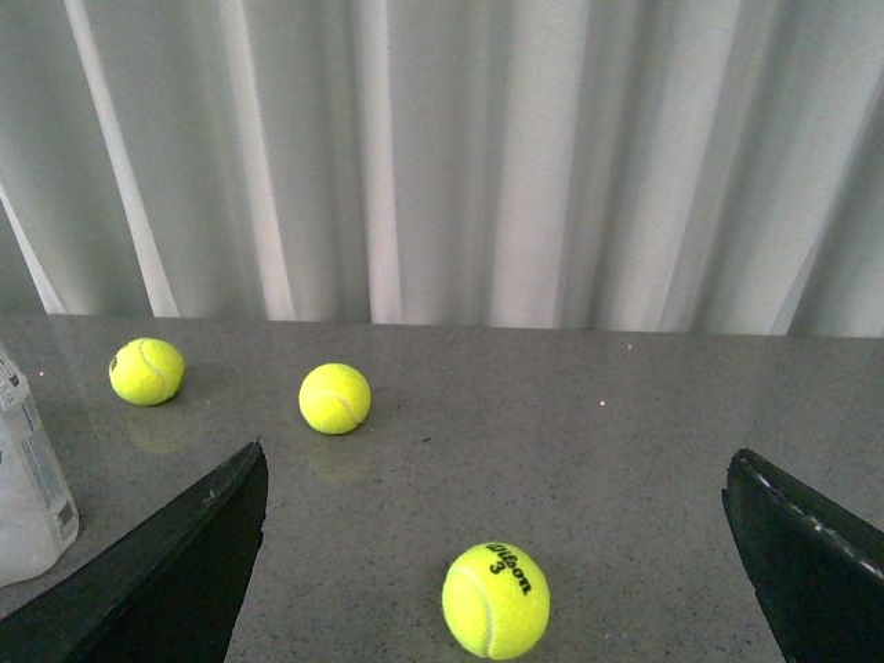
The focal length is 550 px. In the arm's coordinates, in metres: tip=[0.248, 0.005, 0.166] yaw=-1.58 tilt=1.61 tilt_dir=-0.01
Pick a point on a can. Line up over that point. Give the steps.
Can: pixel (28, 499)
Going straight down, the gripper lands: below the picture
Error right in the picture: about -0.295 m
Error up in the picture: about 0.196 m
Picture right, in the arm's axes = (cos(yaw), sin(yaw)) = (cos(-1.58), sin(-1.58)) = (-0.009, -1.000)
Picture up, in the arm's axes = (-sin(yaw), cos(yaw)) = (1.000, -0.009)
Move = error right * picture right + error up * picture up = -0.295 * (-0.009, -1.000) + 0.196 * (1.000, -0.009) = (0.199, 0.293) m
New position = tip + move = (0.248, 0.005) + (0.199, 0.293) = (0.447, 0.298) m
Length of the move = sqrt(0.199^2 + 0.293^2) = 0.354 m
Lined up to begin with (within 0.02 m)? 0.354 >= 0.02, so no
